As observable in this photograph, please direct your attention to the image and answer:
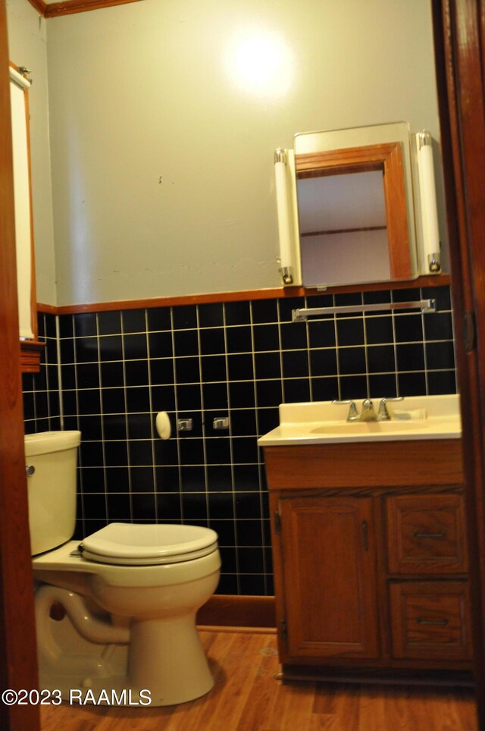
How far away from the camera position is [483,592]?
764 mm

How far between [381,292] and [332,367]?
0.35 m

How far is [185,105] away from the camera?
249cm

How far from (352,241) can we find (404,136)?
0.46 m

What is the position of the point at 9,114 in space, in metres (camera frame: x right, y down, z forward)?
(-0.40, -0.43, 1.00)

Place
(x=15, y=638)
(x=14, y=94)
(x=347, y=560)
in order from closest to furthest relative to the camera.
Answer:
1. (x=15, y=638)
2. (x=347, y=560)
3. (x=14, y=94)

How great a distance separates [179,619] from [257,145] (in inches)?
72.2

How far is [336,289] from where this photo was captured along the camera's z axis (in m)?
2.33

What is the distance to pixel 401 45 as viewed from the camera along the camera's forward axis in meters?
2.33

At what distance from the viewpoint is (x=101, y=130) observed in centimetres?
256

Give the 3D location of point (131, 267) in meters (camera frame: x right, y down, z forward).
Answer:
(-0.48, -0.42, 2.52)

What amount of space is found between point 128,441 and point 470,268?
6.42 feet

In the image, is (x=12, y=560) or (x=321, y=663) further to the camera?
(x=321, y=663)

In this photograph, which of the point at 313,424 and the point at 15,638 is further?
the point at 313,424

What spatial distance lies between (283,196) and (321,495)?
1191 millimetres

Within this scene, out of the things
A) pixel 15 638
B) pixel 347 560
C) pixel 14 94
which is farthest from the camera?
pixel 14 94

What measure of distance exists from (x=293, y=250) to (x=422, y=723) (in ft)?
5.47

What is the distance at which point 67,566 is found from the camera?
6.37 feet

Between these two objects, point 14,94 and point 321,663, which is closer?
point 321,663

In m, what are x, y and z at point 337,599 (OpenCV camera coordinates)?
(0.30, 0.75, 1.86)

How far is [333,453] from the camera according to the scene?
6.14 feet

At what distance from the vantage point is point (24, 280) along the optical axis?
7.46 feet

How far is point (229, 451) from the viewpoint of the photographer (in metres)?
2.41
